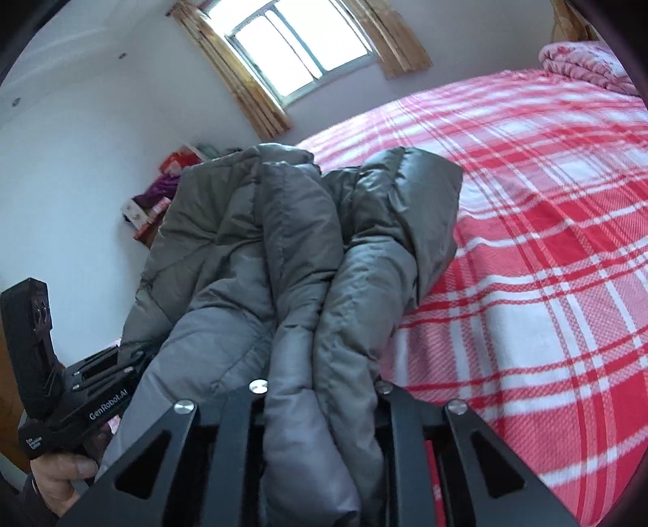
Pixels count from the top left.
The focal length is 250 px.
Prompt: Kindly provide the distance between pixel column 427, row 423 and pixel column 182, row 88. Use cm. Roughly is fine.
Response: Approximately 292 cm.

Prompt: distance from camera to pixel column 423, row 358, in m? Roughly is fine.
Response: Approximately 0.14 m.

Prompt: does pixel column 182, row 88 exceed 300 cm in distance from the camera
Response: Nope.

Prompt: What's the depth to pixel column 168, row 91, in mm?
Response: Approximately 1752 mm.

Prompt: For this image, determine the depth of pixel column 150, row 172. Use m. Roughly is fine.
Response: Approximately 1.84 m.

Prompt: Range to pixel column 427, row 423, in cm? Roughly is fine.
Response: Approximately 6 cm.

